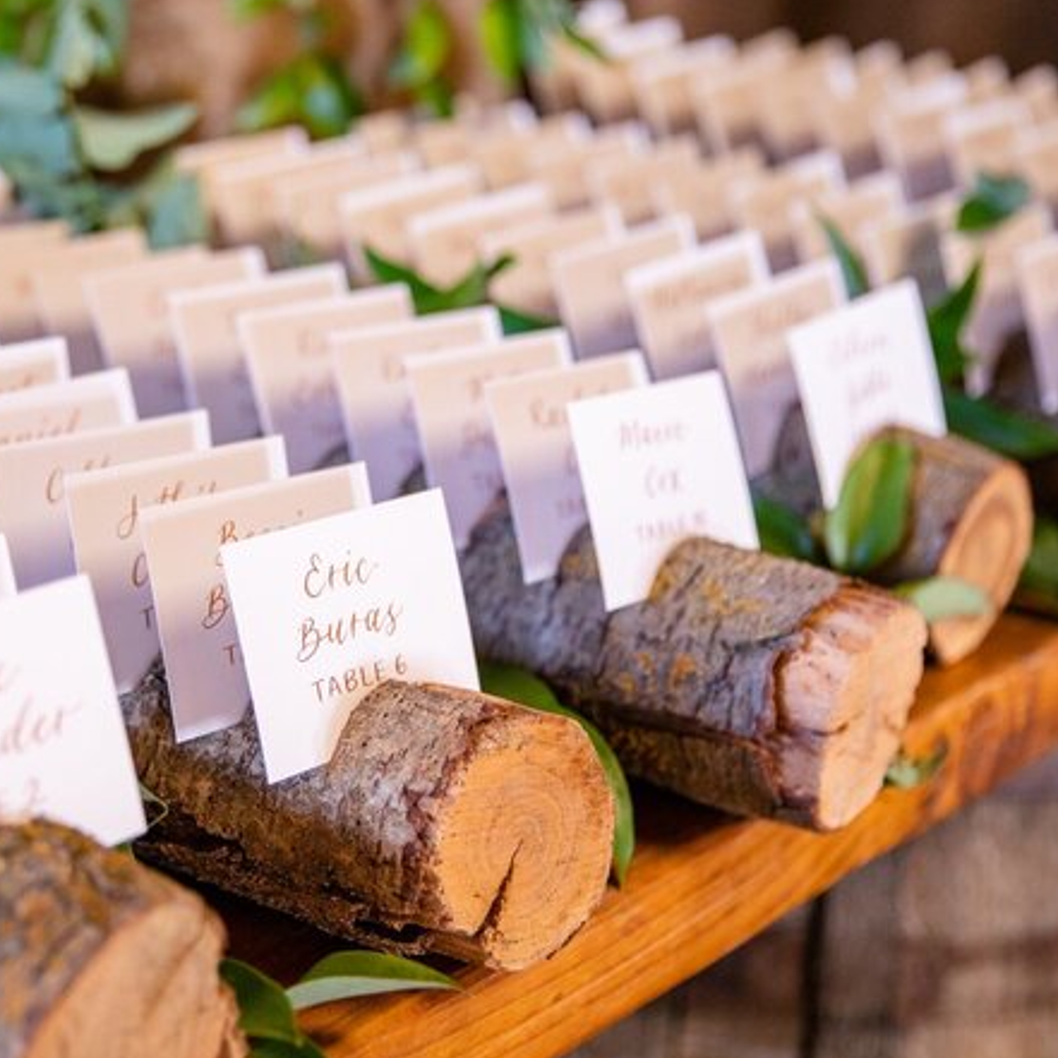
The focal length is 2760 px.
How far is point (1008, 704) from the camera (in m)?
0.879
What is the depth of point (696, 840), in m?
0.790
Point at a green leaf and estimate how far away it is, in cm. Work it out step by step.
Location: (363, 977)
Opposite edges: (289, 987), (452, 977)
Apparent span = √((452 - 289)² + (987 - 977)²) = 163 px
Real span ≈ 4.0 cm
Distance = focal length · real span / apparent span = 2760 · 4.0 / 163 = 67.7 cm
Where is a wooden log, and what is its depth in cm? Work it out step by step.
Location: (397, 821)
Opposite edges: (142, 778), (608, 850)
Apparent span = √((608 - 142)² + (850 - 778)²) = 472 px
Real span ≈ 11.6 cm
Distance = focal length · real span / apparent span = 2760 · 11.6 / 472 = 67.8 cm
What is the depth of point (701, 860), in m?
0.781
